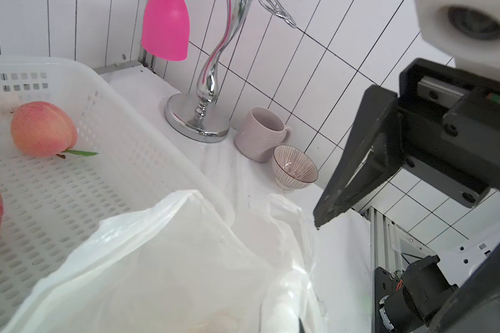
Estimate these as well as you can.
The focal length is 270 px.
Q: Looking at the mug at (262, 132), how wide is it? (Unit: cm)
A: 8.9 centimetres
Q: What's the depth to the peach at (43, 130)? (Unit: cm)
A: 34.6 centimetres
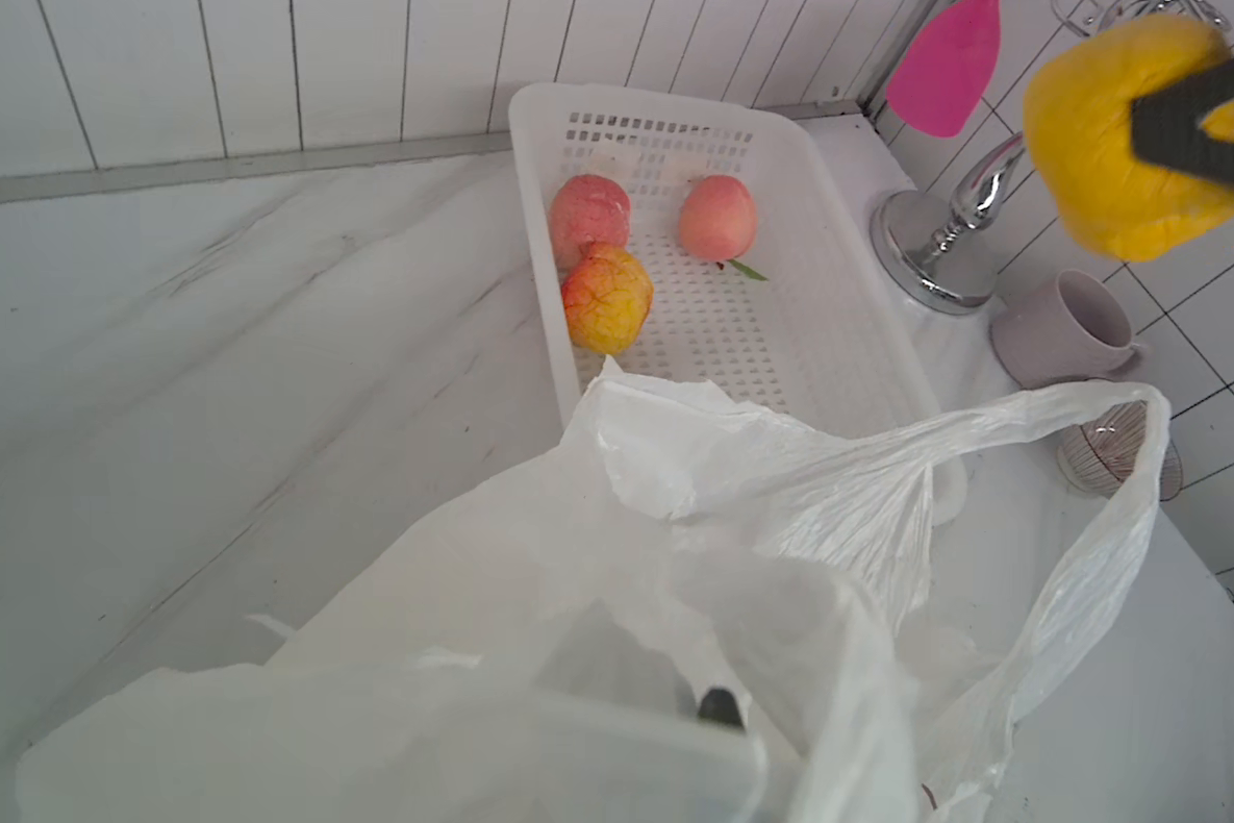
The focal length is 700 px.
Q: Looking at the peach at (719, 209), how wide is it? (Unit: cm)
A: 6.4 centimetres
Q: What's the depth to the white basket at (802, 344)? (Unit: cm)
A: 57.0 centimetres
